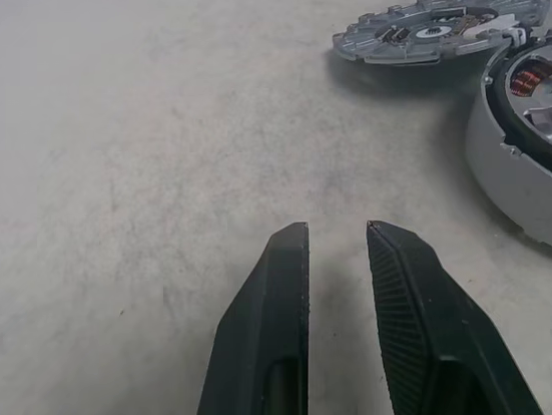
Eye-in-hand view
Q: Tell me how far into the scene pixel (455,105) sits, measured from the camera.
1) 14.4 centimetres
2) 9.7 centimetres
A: 1
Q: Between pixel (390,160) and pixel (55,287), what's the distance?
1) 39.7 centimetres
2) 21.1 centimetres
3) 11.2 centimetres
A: 3
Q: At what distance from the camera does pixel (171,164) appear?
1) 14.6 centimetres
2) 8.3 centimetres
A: 1
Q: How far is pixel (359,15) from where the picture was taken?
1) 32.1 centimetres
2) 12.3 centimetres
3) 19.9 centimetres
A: 3
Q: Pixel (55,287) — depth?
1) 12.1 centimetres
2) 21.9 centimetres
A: 1
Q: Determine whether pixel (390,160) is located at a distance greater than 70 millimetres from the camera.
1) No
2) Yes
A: 2
